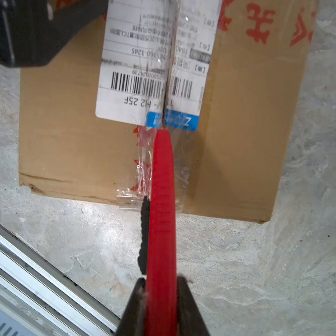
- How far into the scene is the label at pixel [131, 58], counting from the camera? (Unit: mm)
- around 137 millimeters
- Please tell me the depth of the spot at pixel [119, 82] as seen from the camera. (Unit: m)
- around 0.137 meters
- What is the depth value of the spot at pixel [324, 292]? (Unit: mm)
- around 327 millimeters
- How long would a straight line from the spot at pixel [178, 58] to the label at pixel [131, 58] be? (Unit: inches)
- around 1.3 inches
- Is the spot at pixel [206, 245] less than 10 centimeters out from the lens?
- no
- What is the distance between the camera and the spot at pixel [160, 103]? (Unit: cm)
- around 14.2 centimeters
